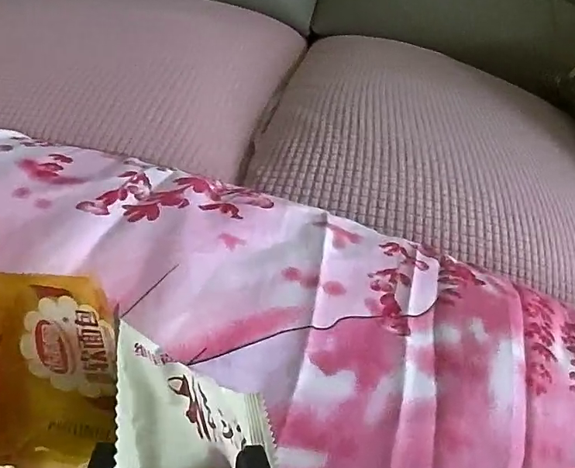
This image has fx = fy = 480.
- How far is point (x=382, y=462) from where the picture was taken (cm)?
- It's about 16.6cm away.
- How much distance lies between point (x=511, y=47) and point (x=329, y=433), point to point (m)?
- ~0.765m
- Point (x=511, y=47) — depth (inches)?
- The camera is 27.8in from point (x=511, y=47).
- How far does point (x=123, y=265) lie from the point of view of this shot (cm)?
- Maybe 21.0cm.
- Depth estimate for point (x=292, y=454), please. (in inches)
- The depth is 6.4in.
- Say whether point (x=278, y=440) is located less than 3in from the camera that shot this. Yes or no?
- no
